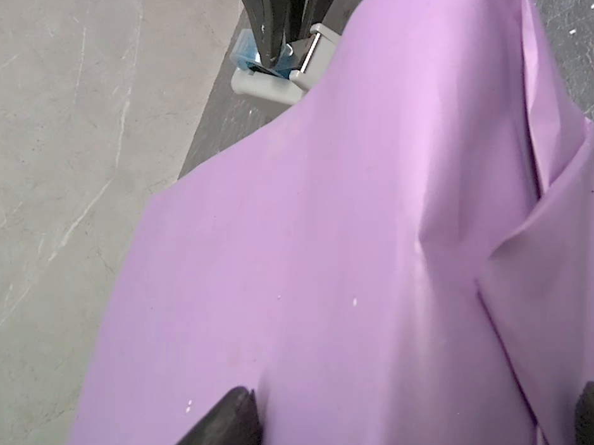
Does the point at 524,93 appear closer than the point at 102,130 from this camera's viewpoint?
Yes

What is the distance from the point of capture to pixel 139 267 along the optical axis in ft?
0.73

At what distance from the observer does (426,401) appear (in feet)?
0.22

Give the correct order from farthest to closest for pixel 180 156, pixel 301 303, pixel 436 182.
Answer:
pixel 180 156 > pixel 301 303 > pixel 436 182

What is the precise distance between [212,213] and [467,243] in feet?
0.41

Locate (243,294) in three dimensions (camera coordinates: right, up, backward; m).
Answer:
(-0.014, -0.019, -0.136)

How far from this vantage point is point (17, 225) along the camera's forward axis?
52.2cm

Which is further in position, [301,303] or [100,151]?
[100,151]

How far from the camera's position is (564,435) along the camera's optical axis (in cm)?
7.6

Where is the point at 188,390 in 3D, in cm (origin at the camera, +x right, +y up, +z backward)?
(-2.8, -4.4, -14.1)

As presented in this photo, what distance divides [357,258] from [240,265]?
67 mm

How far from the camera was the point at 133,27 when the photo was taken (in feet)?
1.95

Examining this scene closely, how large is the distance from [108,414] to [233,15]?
59.9 cm

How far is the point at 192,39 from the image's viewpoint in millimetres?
632

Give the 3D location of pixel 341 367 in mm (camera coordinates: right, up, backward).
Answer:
(9, -25, -81)

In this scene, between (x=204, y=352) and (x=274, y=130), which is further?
(x=274, y=130)

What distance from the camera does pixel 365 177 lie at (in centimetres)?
8.8

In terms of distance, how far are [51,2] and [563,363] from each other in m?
0.63

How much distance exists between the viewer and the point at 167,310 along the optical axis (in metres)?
0.18

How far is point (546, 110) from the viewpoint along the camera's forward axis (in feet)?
0.26

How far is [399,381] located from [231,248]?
3.78 inches

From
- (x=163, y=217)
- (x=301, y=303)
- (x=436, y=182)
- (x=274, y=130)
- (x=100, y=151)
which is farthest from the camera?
(x=100, y=151)

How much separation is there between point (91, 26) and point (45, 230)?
228 millimetres
